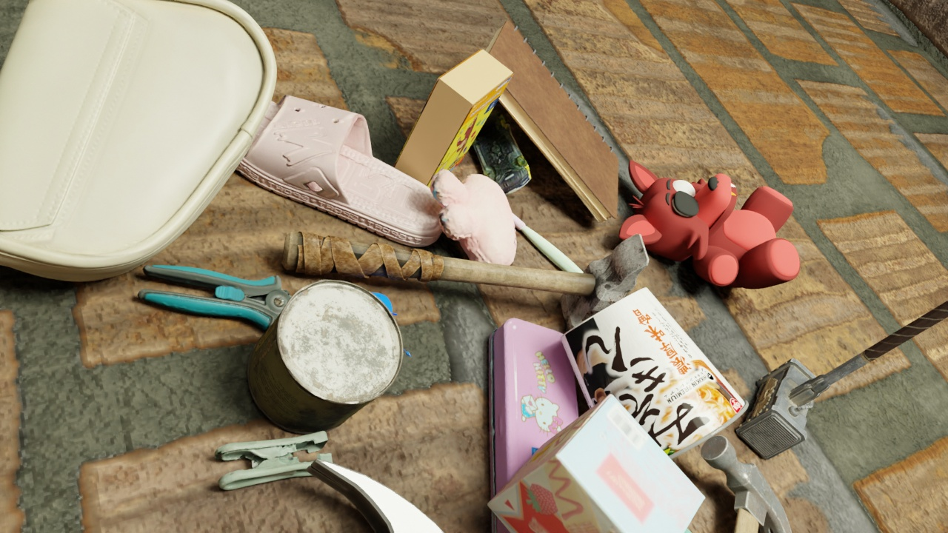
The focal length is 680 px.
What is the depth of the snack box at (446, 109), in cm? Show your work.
Endpoints: (489, 53), (413, 178)
Actual size ~ 14.6 cm
Apparent size = sqrt((489 - 413)**2 + (178 - 53)**2) = 146 px
Depth = focal length * actual size / apparent size = 680 * 14.6 / 146 = 68.0 cm
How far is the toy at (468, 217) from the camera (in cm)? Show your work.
Endpoints: (477, 173), (477, 261)
Actual size ~ 8.4 cm
Apparent size = 261 - 173 = 88 px
Depth = focal length * actual size / apparent size = 680 * 8.4 / 88 = 64.9 cm
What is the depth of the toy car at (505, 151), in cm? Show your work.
Endpoints: (490, 113), (525, 186)
Actual size ~ 8.9 cm
Apparent size = sqrt((525 - 490)**2 + (186 - 113)**2) = 81 px
Depth = focal length * actual size / apparent size = 680 * 8.9 / 81 = 74.7 cm
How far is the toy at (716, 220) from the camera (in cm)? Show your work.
Endpoints: (619, 231), (799, 256)
Actual size ~ 21.4 cm
Apparent size = sqrt((799 - 619)**2 + (256 - 231)**2) = 182 px
Depth = focal length * actual size / apparent size = 680 * 21.4 / 182 = 80.0 cm
